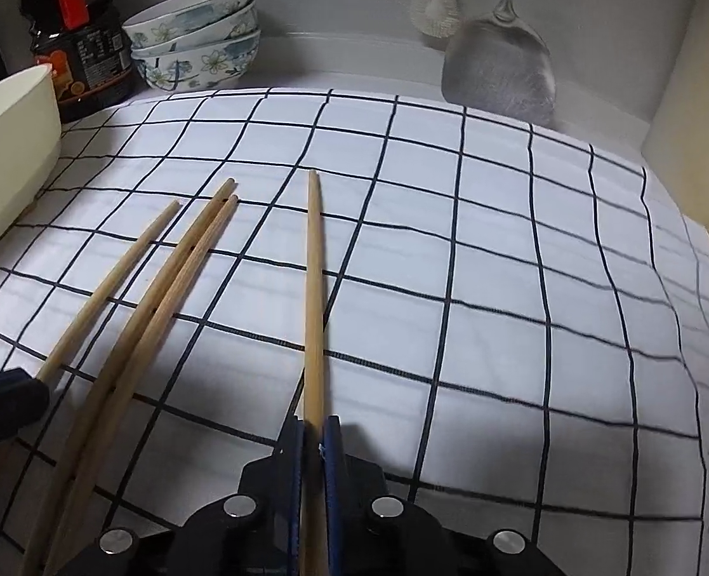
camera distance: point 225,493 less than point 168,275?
yes
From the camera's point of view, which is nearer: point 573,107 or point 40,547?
point 40,547
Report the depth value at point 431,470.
11.8 cm
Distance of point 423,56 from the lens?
32.8 cm
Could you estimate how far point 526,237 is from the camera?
19.7 cm
